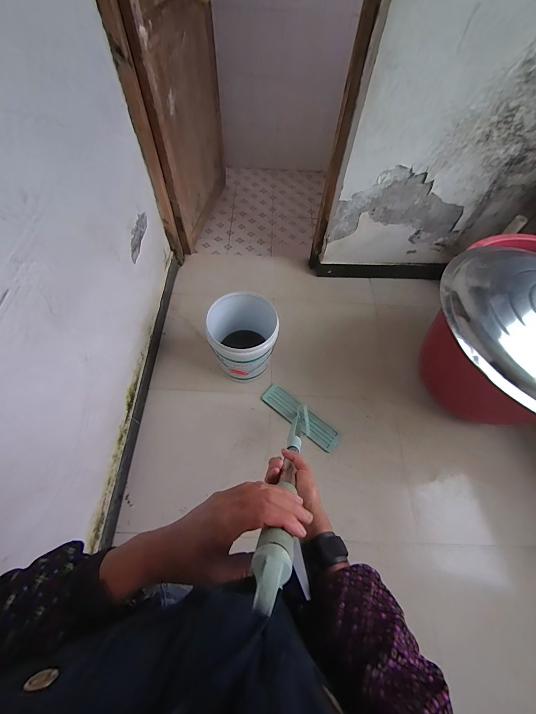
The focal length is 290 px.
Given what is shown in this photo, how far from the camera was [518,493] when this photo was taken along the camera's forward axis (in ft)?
4.162

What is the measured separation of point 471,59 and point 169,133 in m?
1.147

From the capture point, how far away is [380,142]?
3.792 ft

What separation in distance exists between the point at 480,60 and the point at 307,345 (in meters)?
1.278

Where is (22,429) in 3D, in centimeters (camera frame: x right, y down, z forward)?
(-56.2, 16.8, 67.3)

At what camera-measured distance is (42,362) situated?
741mm

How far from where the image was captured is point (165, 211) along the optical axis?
4.892 feet

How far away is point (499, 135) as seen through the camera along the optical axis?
1130 mm

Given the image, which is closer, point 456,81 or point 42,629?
point 42,629

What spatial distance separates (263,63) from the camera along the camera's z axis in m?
1.866

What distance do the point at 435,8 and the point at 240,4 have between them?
1.359 meters

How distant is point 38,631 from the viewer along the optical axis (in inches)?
9.21

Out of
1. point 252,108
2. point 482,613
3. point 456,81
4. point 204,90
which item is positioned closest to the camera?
point 456,81

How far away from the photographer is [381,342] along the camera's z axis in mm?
1610

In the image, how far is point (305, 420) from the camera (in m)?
1.123

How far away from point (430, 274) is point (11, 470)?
2001 mm

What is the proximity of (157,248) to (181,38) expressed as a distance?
0.855 meters

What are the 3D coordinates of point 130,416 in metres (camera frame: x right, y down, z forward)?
(-0.581, 0.249, 1.237)

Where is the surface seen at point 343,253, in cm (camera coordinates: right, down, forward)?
(41.9, -57.2, 162.1)

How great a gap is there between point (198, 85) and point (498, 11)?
124.5 centimetres

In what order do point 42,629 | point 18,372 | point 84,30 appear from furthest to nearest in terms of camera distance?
point 84,30
point 18,372
point 42,629

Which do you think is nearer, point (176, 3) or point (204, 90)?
point (176, 3)

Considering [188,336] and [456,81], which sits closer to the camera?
[456,81]
